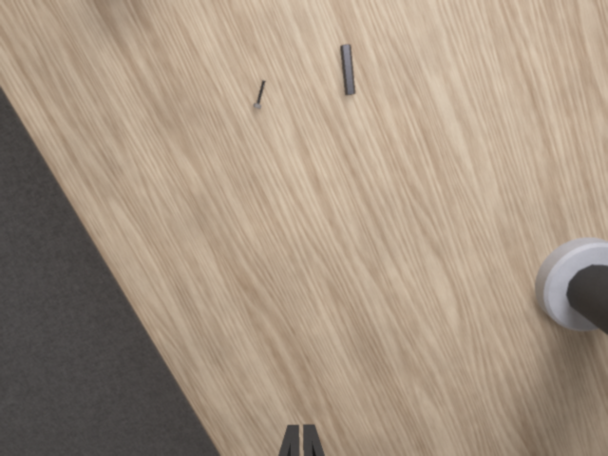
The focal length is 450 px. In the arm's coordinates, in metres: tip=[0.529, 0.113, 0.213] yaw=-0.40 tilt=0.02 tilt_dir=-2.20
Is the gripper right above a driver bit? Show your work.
Driver bit: at (348, 69)
Spot straight below the gripper: (300, 197)
Offset right in the picture ≈ 0.041 m
Offset up in the picture ≈ 0.111 m
Picture right, in the arm's axes = (cos(yaw), sin(yaw)) = (cos(-0.40), sin(-0.40)) = (0.921, -0.389)
Picture up, in the arm's axes = (-sin(yaw), cos(yaw)) = (0.389, 0.921)
Move = offset right × picture right + offset up × picture up = 0.041 × (0.921, -0.389) + 0.111 × (0.389, 0.921) = (0.081, 0.086) m
Target = tip + move = (0.529, 0.113) + (0.081, 0.086) = (0.610, 0.199) m
Distance to move = √(0.081² + 0.086²) = 0.118 m
Lined up (within 0.02 m)? 0.118 ≥ 0.02, so no
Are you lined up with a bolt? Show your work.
Bolt: at (259, 96)
Spot straight below the gripper: (300, 197)
Offset right in the picture ≈ -0.034 m
Offset up in the picture ≈ 0.090 m
Picture right, in the arm's axes = (cos(yaw), sin(yaw)) = (cos(-0.40), sin(-0.40)) = (0.921, -0.389)
Picture up, in the arm's axes = (-sin(yaw), cos(yaw)) = (0.389, 0.921)
Move = offset right × picture right + offset up × picture up = -0.034 × (0.921, -0.389) + 0.090 × (0.389, 0.921) = (0.004, 0.096) m
Target = tip + move = (0.529, 0.113) + (0.004, 0.096) = (0.533, 0.209) m
Distance to move = √(0.004² + 0.096²) = 0.096 m
Lined up (within 0.02 m)? 0.096 ≥ 0.02, so no
